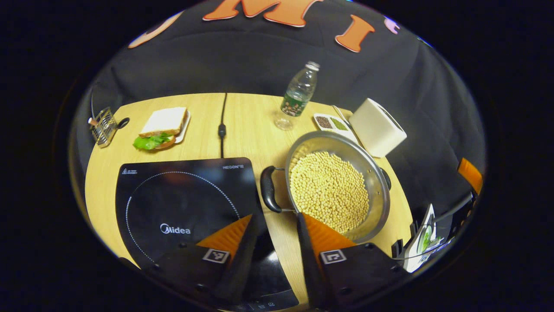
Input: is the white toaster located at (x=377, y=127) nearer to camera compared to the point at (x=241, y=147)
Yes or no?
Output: No.
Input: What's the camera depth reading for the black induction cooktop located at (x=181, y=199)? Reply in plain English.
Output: Approximately 147 millimetres.
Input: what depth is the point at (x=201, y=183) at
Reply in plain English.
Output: Looks like 170 millimetres.
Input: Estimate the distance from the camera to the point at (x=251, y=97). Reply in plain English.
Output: 438 millimetres.
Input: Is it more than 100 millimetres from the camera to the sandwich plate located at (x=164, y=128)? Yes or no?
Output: Yes.
